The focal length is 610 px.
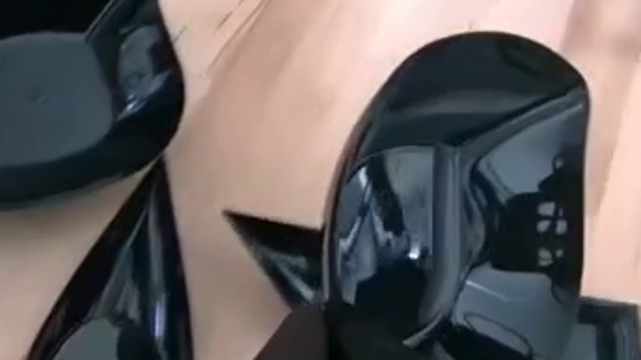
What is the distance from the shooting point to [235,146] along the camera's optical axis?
0.232 metres

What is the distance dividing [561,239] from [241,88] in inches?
5.47

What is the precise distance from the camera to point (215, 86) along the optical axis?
0.237 metres

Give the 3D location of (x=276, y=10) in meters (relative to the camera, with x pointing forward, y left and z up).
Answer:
(0.262, 0.019, 0.072)

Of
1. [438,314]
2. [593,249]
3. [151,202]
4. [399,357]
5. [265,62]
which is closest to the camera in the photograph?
[399,357]

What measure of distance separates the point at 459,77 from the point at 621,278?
8.08 inches

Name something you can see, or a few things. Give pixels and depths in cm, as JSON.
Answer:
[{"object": "rounded plate", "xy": [464, 207], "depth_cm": 14.0}]

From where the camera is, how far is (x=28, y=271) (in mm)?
184

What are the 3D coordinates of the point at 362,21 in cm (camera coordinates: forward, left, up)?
(28.1, -1.8, 7.1)

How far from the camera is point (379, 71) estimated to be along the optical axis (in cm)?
27.6

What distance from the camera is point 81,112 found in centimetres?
19.7

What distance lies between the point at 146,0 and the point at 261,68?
0.184ft

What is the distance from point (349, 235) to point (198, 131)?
11.5 centimetres

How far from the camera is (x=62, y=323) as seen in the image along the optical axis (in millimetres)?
171

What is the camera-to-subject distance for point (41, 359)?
0.548 ft

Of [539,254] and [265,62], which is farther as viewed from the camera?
[265,62]

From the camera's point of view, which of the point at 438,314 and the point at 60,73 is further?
the point at 60,73

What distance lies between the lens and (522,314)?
0.467 ft
